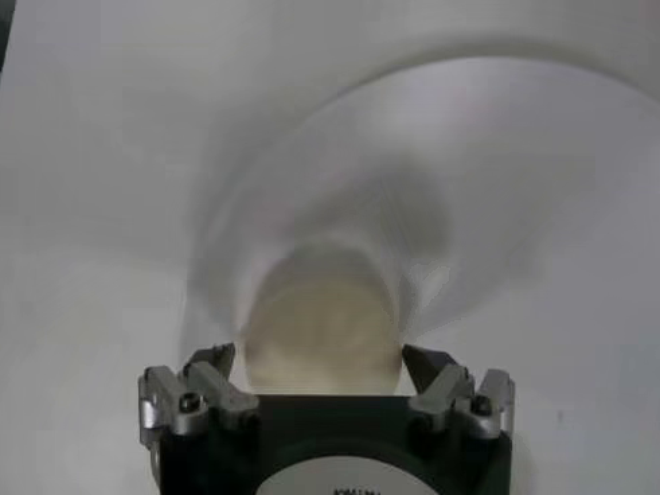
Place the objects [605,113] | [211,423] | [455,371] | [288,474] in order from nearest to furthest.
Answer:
[288,474] < [211,423] < [455,371] < [605,113]

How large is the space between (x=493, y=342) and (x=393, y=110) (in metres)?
0.14

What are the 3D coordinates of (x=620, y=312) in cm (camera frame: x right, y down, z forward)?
(15.8, 3.6, 25.0)

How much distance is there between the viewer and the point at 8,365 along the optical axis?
243 mm

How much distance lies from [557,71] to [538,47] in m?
0.03

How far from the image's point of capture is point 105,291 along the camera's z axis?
9.58 inches

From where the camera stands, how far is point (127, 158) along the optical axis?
0.791 feet

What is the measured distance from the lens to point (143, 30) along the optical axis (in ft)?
0.78

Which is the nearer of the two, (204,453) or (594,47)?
(204,453)

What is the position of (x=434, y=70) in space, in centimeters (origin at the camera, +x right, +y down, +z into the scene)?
(5.1, -8.7, 22.0)

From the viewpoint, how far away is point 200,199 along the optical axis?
0.799 ft

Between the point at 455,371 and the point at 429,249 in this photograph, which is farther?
the point at 429,249

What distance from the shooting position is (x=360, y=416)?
153 mm

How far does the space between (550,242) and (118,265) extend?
0.24 metres

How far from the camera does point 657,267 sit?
0.25 metres

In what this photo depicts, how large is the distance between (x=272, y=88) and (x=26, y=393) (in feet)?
0.74

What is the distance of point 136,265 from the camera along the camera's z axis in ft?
0.80

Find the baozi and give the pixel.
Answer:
(324, 330)
